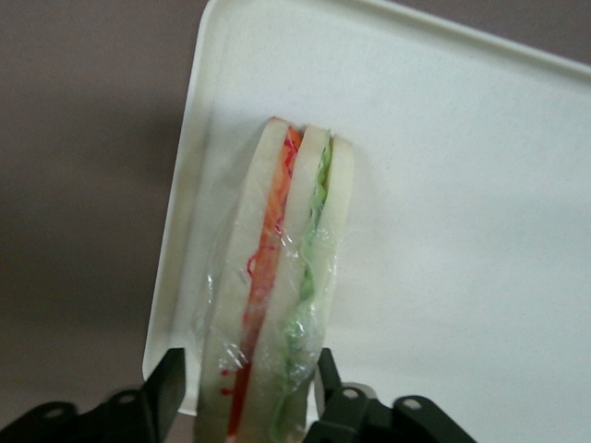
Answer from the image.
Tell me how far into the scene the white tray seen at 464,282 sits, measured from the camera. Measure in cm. about 22.3 cm
